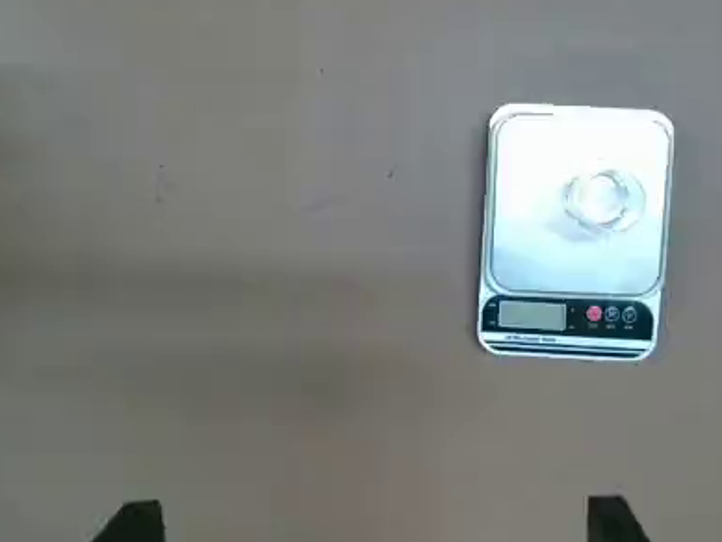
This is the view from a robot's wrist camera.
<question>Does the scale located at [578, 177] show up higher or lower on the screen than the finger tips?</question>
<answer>higher</answer>
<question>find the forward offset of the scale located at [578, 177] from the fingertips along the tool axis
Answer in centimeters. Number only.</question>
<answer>42.0</answer>
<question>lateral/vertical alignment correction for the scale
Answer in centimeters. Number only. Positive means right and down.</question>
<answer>[13.0, -6.4]</answer>
